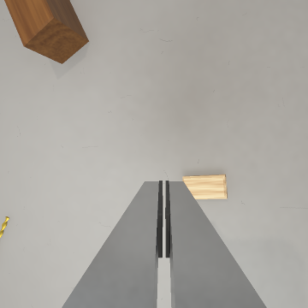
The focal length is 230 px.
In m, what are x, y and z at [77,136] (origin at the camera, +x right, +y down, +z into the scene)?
(-0.070, -0.016, 0.216)

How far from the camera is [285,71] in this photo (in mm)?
148

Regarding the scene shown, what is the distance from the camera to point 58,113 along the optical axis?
0.225 meters

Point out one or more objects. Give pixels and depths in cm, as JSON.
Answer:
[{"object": "block", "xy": [207, 186], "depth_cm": 16.1}]

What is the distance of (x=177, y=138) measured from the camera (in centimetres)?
17.8

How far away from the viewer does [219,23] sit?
0.539 feet

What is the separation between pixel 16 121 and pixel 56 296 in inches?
7.09

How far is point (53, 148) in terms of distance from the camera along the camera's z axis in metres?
0.228

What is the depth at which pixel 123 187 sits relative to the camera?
198 mm

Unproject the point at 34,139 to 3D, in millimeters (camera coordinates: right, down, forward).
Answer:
(-119, -15, 237)

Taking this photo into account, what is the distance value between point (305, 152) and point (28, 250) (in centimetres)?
26.6

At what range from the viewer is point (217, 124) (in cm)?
16.6

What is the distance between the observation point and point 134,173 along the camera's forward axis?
0.634 ft

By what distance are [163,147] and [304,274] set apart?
0.129 metres
